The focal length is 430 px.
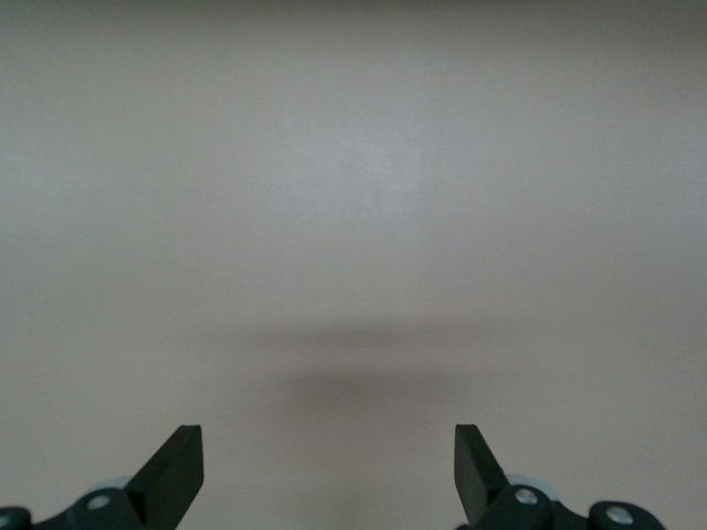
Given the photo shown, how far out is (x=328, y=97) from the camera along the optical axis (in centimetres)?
57.1

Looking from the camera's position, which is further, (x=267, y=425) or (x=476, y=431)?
(x=267, y=425)

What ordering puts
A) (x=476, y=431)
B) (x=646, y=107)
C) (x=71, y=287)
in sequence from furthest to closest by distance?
(x=71, y=287), (x=646, y=107), (x=476, y=431)

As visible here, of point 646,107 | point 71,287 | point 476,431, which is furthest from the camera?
point 71,287

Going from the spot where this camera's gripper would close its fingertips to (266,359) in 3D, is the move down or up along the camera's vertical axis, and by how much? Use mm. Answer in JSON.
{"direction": "down", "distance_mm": 66}

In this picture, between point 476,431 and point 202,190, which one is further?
point 202,190

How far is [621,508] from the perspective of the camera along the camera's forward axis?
0.095m

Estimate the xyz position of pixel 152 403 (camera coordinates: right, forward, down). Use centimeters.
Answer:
(-29.8, 62.1, 19.5)

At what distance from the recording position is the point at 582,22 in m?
0.552

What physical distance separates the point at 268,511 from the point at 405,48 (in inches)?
26.98

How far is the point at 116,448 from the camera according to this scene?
629mm

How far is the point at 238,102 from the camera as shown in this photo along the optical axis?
57.5cm

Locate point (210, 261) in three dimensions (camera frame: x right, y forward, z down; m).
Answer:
(-0.205, 0.599, -0.012)

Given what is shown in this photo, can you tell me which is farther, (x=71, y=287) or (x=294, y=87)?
(x=71, y=287)

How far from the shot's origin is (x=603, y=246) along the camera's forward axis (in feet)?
1.903

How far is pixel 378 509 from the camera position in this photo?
0.628 meters

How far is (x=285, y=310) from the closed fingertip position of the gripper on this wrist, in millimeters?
448

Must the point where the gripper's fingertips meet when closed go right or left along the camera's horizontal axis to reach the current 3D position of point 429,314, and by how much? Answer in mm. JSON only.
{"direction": "right", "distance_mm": 111}

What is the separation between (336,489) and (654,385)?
47.8 centimetres

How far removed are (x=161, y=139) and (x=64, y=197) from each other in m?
0.162

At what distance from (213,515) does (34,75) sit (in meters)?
0.672

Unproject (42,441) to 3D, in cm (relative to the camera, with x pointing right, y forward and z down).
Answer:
(-46.7, 63.1, 25.5)

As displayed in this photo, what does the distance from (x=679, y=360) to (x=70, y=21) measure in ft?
3.127

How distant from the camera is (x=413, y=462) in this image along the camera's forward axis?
0.620 meters

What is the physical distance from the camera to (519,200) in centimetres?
57.8

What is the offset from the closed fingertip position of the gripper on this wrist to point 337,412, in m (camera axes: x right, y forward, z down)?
(-0.018, 0.452, 0.143)

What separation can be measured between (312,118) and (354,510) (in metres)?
0.565
